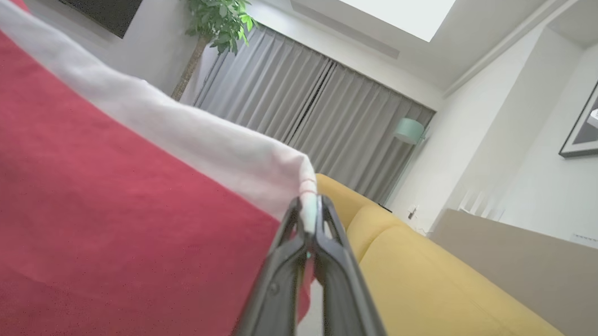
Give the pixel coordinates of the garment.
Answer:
(88, 211)

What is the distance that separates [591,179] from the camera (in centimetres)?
105.5

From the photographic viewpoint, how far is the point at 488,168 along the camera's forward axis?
1604 mm

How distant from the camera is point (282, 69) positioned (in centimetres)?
379.4

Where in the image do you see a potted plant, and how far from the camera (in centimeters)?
[217,13], 297.3 centimeters

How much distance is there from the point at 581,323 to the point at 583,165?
908 mm

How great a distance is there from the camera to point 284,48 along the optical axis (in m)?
3.804

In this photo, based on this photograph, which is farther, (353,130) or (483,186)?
(353,130)

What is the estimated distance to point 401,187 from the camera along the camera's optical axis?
3006 millimetres

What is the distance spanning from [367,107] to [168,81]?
95.12 inches

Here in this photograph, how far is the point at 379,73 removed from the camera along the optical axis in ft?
11.690

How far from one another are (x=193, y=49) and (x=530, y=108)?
3372mm

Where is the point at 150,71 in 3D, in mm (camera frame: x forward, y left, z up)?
(3002, 1558, 1018)

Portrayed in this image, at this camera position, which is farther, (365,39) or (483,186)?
(365,39)

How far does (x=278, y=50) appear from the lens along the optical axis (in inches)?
150.12

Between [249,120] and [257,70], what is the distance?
27.38 inches

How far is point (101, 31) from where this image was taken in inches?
92.83

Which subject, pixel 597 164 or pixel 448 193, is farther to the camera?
pixel 448 193

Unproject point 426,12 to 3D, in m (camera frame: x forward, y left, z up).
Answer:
(2.416, -1.104, 1.354)
